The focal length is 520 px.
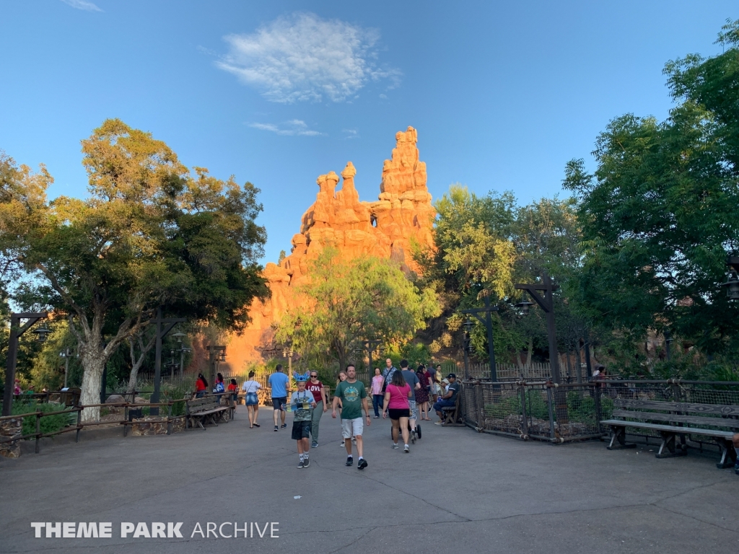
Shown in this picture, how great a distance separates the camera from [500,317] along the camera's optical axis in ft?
139

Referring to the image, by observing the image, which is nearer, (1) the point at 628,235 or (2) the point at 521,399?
(2) the point at 521,399

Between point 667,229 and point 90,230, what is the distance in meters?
18.6

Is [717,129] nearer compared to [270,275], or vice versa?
[717,129]

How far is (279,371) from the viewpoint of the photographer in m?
15.3

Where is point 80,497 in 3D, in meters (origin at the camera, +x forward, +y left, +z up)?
(6.86, 3.83, -2.92)

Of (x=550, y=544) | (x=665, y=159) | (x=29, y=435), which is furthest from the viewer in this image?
(x=665, y=159)

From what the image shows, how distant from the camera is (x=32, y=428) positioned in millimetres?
12672

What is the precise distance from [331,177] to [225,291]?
2340 inches

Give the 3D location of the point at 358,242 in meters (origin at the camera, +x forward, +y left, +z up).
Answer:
(70.81, 1.53, 4.79)

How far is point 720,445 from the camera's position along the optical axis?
7.53m

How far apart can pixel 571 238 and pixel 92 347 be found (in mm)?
34093

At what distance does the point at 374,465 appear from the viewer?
28.3 ft

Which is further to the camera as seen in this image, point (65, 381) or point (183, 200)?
point (65, 381)

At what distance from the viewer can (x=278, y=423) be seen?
17.3m

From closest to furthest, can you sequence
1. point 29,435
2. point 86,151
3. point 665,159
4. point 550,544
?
point 550,544
point 29,435
point 665,159
point 86,151

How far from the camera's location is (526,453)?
30.1ft

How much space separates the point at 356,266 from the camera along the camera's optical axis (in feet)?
115

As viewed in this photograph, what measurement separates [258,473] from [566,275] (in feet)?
41.3

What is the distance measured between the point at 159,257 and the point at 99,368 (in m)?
5.39

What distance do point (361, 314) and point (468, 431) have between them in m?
20.7

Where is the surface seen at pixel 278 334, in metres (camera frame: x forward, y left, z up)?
(33.38, 5.85, -3.70)

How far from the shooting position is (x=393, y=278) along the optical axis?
117 ft
